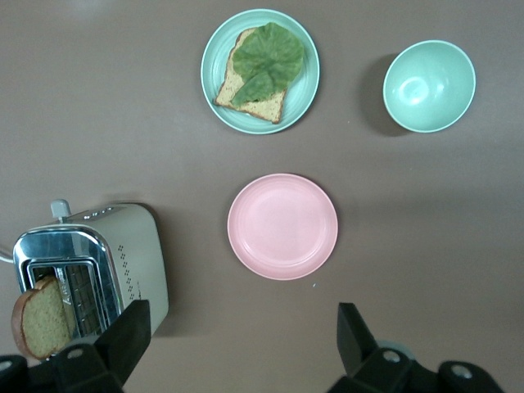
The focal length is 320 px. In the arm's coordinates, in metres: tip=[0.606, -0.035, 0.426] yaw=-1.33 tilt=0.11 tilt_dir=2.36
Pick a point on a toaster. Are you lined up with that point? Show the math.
Toaster: at (87, 273)
Where the gripper would land: (281, 199)
Offset right in the picture ≈ -0.278 m
Offset up in the picture ≈ -0.083 m
Picture right, in the arm's axes = (cos(yaw), sin(yaw)) = (cos(-1.33), sin(-1.33)) = (0.238, -0.971)
Picture up, in the arm's axes = (-sin(yaw), cos(yaw)) = (0.971, 0.238)
Move = offset right · picture right + offset up · picture up = -0.278 · (0.238, -0.971) + (-0.083) · (0.971, 0.238) = (-0.147, 0.250) m
New position = tip + move = (0.606, -0.035) + (-0.147, 0.250) = (0.459, 0.215) m
Length of the move = √((-0.147)² + 0.250²) = 0.290 m
Lined up (within 0.02 m)? 0.290 ≥ 0.02, so no
